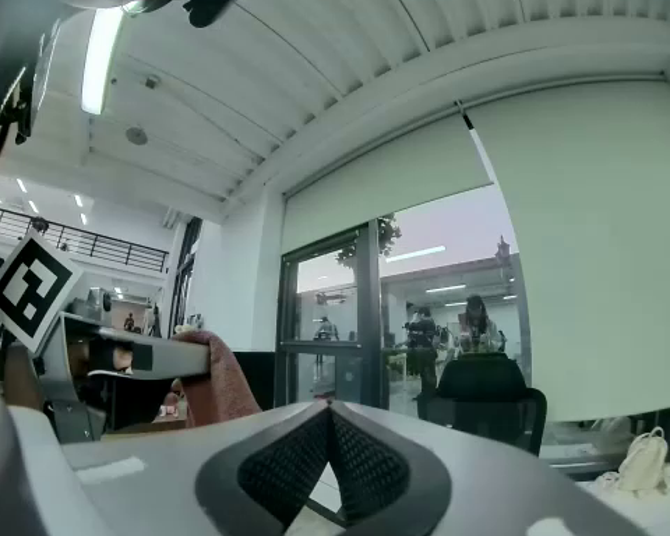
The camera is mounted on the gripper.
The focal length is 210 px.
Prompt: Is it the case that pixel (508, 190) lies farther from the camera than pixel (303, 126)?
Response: no

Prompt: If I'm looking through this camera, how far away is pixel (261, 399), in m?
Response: 0.99 m

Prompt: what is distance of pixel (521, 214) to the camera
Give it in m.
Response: 0.83 m

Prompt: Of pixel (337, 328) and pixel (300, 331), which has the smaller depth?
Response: pixel (337, 328)

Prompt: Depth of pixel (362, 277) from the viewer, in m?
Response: 1.41 m

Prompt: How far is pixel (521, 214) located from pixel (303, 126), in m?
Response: 1.87 m

